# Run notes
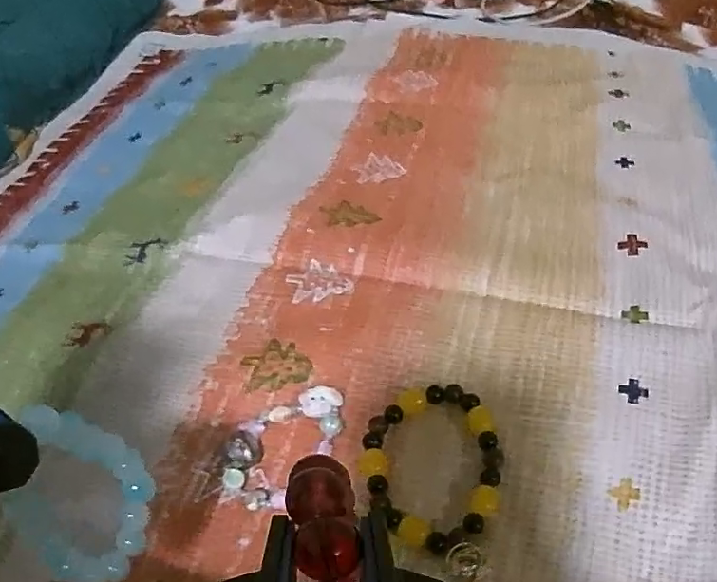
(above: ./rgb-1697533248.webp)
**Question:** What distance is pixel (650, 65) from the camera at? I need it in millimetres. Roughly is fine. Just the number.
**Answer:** 547

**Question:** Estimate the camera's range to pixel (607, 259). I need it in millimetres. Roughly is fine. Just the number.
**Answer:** 349

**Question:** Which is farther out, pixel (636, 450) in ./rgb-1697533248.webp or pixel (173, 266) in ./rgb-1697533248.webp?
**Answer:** pixel (173, 266) in ./rgb-1697533248.webp

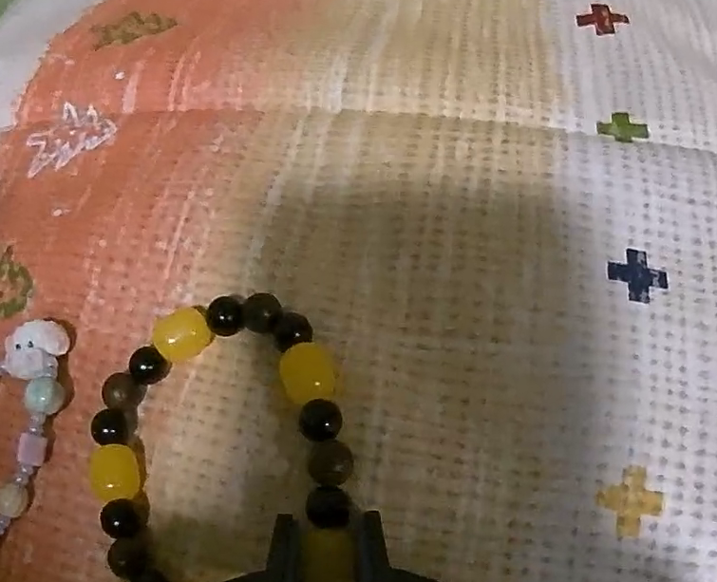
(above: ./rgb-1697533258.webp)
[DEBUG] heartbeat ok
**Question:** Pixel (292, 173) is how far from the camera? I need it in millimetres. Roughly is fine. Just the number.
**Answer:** 169

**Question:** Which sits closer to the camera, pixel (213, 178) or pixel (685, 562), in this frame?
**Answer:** pixel (685, 562)

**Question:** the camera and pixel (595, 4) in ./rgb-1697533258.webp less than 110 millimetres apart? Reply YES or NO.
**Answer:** NO

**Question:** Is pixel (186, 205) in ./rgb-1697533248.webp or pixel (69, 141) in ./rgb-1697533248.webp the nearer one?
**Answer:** pixel (186, 205) in ./rgb-1697533248.webp

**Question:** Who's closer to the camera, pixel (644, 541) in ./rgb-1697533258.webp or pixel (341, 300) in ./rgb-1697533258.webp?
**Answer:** pixel (644, 541) in ./rgb-1697533258.webp

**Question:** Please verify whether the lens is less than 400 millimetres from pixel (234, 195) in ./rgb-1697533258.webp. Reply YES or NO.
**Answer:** YES

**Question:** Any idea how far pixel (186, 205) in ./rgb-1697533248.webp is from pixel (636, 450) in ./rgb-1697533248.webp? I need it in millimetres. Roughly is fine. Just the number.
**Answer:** 363

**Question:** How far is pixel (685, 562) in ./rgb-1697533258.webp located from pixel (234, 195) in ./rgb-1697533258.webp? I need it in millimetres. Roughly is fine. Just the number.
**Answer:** 152

